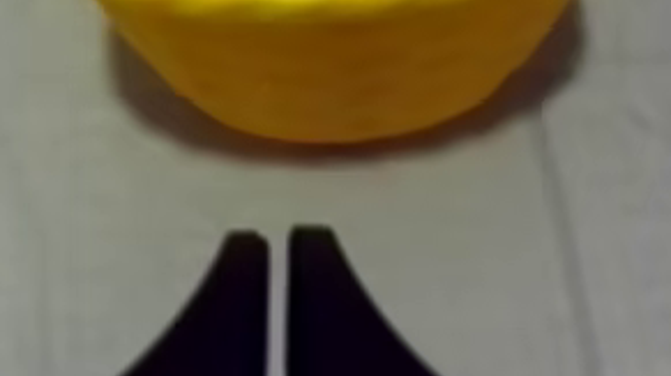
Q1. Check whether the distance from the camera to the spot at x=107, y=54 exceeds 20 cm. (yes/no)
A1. yes

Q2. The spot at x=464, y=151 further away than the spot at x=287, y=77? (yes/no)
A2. yes

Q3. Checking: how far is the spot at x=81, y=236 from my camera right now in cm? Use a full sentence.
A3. In this image, the depth of the spot at x=81, y=236 is roughly 30.4 cm.

